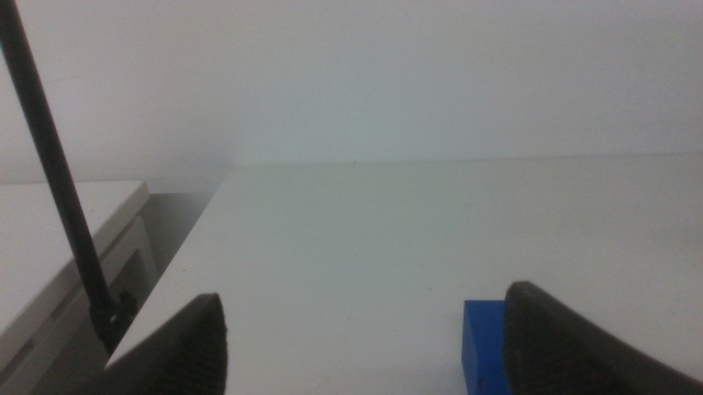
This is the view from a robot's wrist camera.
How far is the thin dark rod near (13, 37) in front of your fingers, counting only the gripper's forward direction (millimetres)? 289
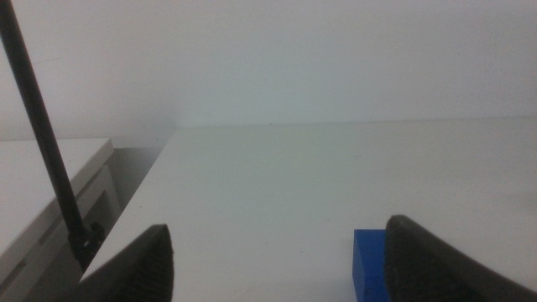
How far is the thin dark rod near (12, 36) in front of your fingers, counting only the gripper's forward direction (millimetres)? 289
